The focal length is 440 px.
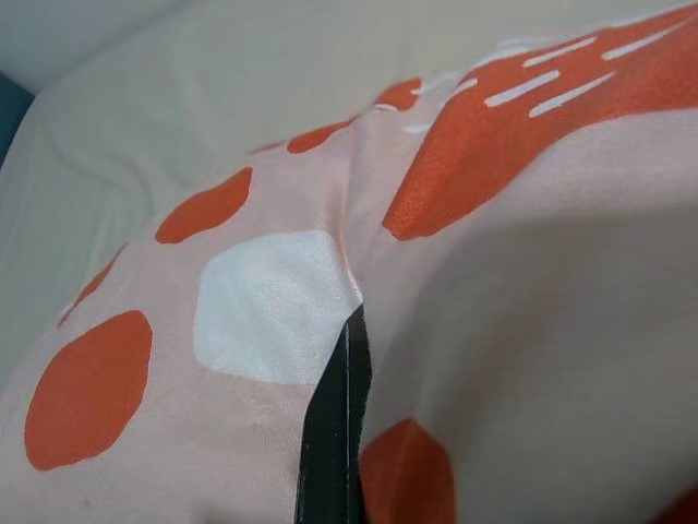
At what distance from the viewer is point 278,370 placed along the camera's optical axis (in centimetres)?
10.5

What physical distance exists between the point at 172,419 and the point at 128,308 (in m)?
0.049

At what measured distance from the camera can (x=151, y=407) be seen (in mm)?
110

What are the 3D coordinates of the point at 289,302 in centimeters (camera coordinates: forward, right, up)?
(11.5, -1.6, -1.3)

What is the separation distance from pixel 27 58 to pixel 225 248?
1033mm

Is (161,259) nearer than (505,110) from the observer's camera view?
No

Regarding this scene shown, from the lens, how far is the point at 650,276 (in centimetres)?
7.8

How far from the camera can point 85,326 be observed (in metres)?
0.145

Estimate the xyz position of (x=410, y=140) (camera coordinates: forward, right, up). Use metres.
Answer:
(0.142, 0.020, 0.037)

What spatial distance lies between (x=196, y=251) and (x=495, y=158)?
0.097 meters

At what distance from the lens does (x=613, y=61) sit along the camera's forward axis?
10.9cm

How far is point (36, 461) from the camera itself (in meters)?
0.118

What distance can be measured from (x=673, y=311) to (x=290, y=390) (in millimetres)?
77

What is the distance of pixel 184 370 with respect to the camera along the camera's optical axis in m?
0.114

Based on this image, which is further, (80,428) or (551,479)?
(80,428)

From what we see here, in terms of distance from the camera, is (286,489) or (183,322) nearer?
(286,489)

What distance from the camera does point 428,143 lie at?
11.6 cm

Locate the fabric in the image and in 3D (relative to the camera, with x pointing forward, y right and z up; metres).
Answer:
(251, 318), at (0.116, -0.026, -0.017)
